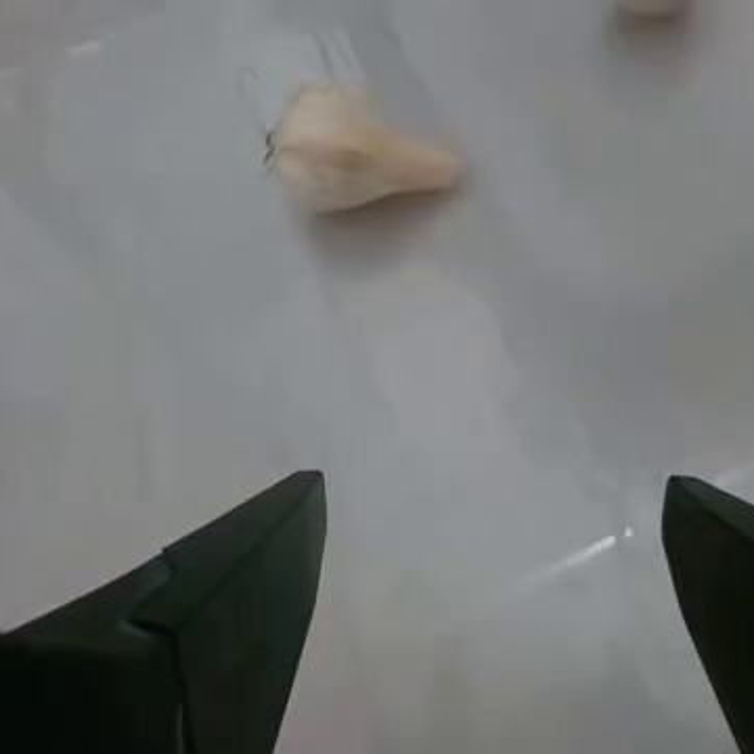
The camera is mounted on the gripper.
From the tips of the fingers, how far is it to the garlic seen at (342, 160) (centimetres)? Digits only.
15.1
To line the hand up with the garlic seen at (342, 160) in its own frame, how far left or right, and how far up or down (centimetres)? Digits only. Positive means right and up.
(-4.2, 4.5)
